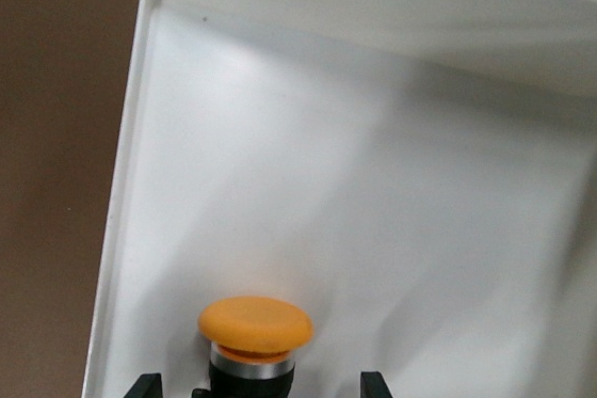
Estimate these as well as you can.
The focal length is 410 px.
range to the button seen at (254, 346) from gripper tips - 4.6 cm
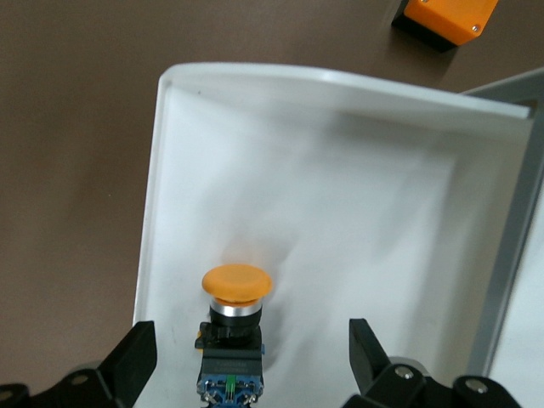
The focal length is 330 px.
range to the orange cube seen at (446, 17) from gripper tips - 35.6 cm
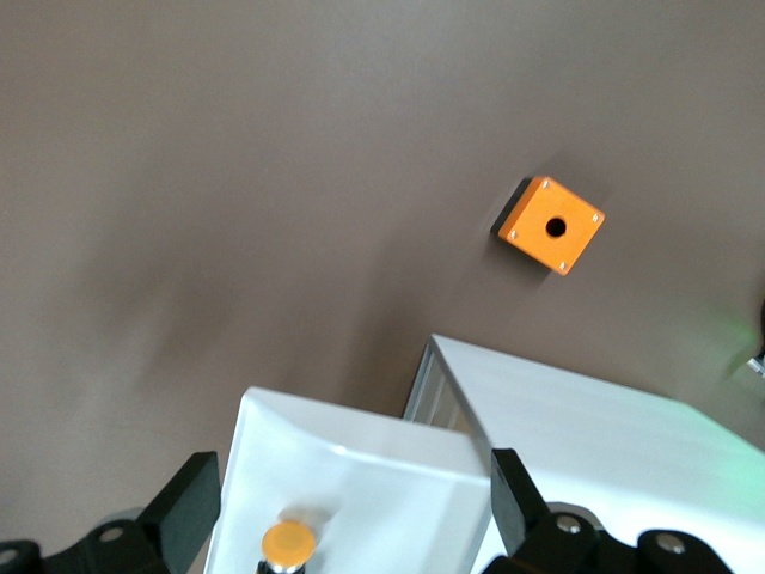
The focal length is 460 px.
range to the orange cube seen at (552, 224) from gripper tips - 38.3 cm
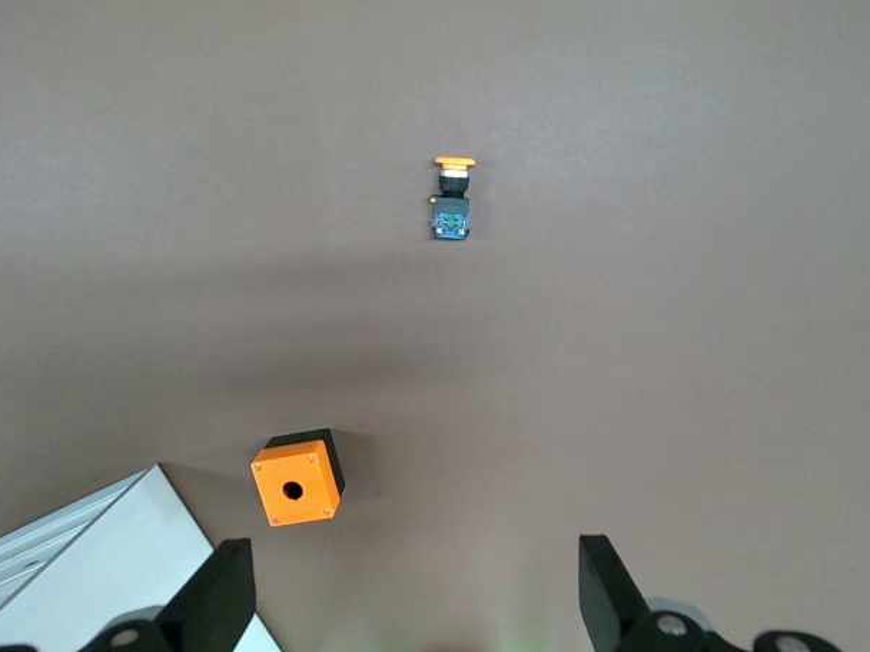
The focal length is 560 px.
range to the button seen at (452, 200) from gripper tips - 41.7 cm
